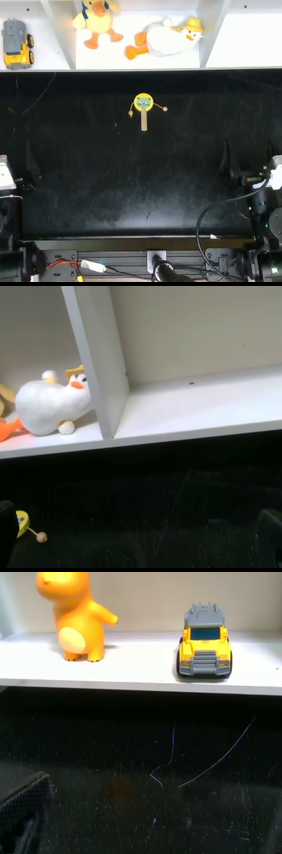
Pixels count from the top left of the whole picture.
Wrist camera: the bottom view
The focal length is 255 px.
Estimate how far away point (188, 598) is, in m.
0.425
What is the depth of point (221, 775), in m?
0.292
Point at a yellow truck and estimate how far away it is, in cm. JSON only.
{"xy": [205, 642], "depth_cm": 27.2}
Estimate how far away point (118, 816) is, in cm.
25.8
